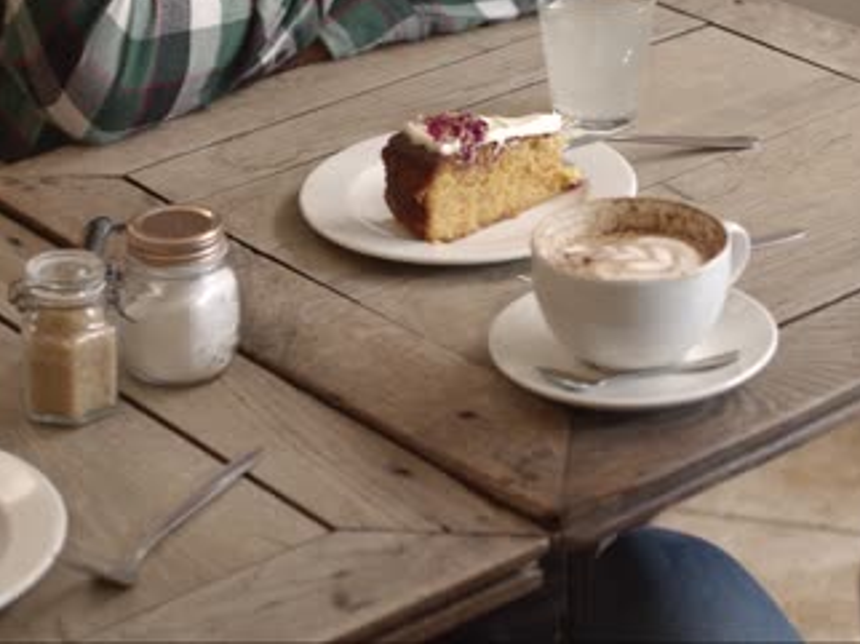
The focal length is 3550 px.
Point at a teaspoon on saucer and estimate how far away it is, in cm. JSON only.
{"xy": [631, 372], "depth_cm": 198.3}
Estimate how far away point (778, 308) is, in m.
2.076
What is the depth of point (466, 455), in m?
1.911
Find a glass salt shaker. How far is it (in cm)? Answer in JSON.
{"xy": [68, 338], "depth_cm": 193.7}
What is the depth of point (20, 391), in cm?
198.8
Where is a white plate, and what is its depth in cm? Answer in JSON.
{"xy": [385, 239], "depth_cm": 214.7}
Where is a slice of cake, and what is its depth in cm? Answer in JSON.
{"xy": [474, 172], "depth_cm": 215.1}
